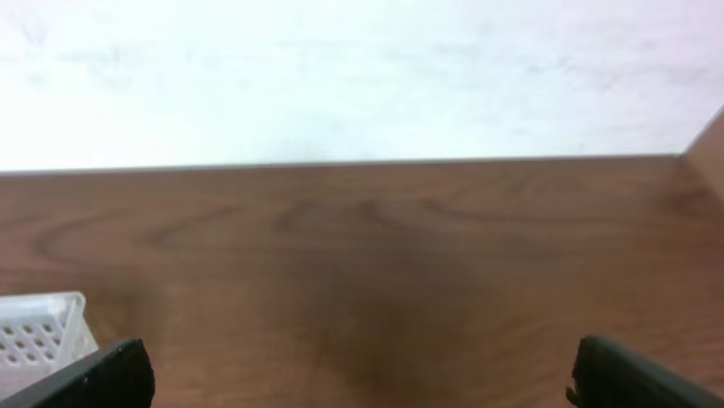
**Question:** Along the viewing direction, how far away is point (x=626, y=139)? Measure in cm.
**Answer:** 60.0

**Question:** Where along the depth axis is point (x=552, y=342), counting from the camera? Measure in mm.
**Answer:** 418

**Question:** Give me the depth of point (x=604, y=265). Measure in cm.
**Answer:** 48.7

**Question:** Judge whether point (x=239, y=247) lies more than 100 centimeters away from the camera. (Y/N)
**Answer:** N

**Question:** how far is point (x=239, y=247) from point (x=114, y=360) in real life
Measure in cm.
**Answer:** 38.2

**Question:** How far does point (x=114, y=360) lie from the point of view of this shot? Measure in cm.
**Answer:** 8.2

